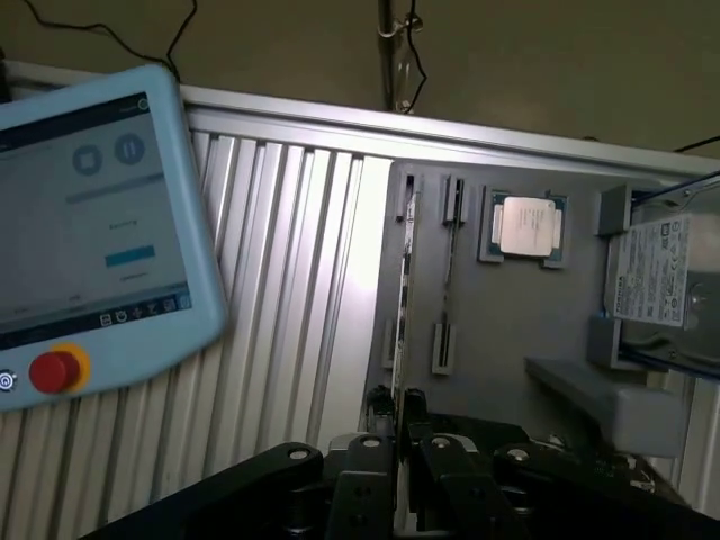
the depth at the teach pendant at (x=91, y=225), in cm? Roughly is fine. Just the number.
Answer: 33
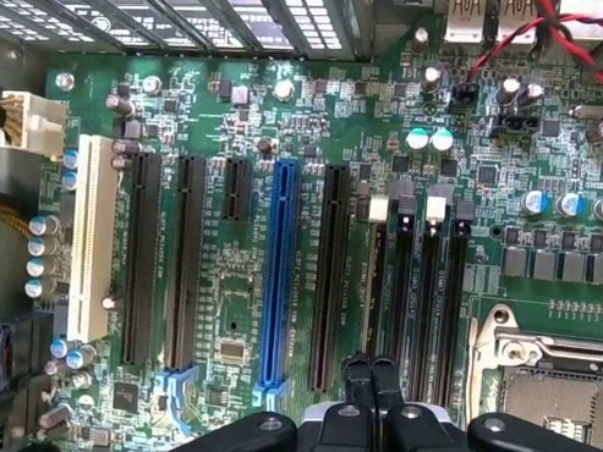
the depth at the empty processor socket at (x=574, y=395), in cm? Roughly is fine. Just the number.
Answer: 17
